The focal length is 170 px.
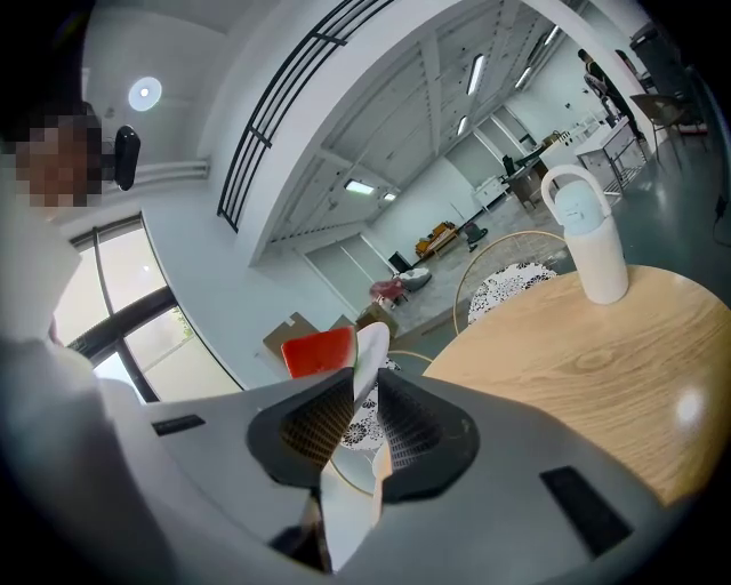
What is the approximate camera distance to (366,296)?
4.150 metres

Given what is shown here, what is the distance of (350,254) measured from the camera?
473.3 centimetres

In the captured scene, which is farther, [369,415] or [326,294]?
[326,294]

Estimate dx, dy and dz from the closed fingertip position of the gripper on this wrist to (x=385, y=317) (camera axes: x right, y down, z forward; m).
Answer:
(0.397, 0.536, 3.243)

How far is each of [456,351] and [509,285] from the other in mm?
418

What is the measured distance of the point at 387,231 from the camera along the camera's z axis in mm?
5868

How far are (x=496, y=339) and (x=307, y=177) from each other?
2720 millimetres

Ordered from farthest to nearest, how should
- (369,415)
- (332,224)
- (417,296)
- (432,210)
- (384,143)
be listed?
(432,210) > (332,224) > (417,296) > (384,143) > (369,415)

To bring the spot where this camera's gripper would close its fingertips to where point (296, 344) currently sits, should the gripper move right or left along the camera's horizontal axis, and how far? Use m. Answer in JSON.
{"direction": "left", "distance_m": 0.056}

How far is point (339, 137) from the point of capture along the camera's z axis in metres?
1.827

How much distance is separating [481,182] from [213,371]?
7428 millimetres

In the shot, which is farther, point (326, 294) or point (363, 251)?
point (363, 251)

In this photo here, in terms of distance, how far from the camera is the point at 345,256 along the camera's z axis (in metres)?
4.528

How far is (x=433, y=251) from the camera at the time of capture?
521.1 cm

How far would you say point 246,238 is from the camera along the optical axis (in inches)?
85.96

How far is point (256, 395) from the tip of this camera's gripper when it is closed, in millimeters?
61

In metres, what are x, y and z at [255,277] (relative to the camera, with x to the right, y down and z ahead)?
(-1.723, -0.156, 2.441)

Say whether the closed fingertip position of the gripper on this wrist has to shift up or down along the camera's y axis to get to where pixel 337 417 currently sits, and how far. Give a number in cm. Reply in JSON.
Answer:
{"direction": "down", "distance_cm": 2.6}

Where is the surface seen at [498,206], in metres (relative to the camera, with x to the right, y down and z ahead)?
(3.943, -2.400, 4.123)

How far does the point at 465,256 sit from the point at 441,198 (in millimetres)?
2556

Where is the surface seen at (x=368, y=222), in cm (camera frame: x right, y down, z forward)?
(9.7, -230.3, 593.0)

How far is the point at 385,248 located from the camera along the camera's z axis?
19.521ft

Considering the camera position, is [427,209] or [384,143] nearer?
[384,143]

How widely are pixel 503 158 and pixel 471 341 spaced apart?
6329mm

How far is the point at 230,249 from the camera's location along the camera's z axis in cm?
233.7

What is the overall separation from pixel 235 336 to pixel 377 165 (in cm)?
384.8

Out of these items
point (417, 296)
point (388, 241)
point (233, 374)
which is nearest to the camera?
point (233, 374)
